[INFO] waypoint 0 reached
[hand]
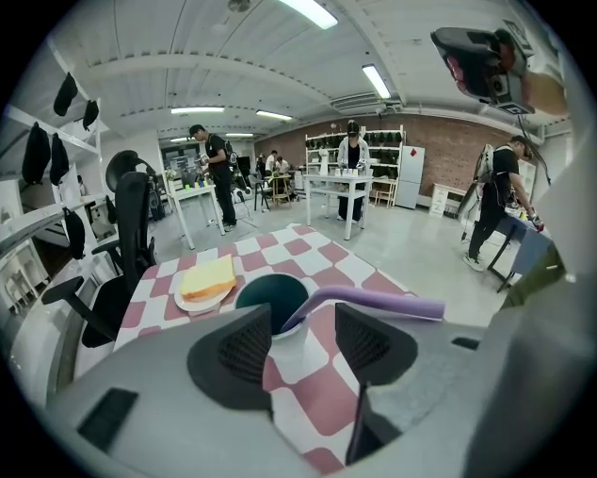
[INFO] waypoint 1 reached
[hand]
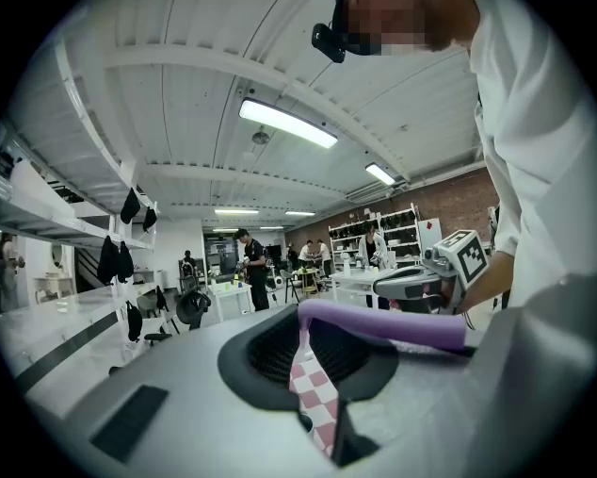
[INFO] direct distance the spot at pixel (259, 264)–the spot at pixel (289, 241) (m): 2.90
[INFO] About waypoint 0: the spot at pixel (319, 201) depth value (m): 3.47
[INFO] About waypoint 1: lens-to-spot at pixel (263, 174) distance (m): 2.72
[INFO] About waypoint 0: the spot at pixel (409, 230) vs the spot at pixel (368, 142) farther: spot at pixel (368, 142)
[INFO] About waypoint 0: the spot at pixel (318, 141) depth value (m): 3.81
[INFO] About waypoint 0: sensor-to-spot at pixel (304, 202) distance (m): 3.40
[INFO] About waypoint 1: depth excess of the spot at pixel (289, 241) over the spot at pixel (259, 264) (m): 2.87
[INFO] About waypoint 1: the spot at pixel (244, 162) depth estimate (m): 2.23
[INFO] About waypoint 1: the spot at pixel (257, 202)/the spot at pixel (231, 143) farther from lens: spot at pixel (257, 202)
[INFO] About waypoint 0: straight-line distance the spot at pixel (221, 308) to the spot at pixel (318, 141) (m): 4.79
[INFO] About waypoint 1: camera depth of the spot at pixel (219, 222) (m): 4.40
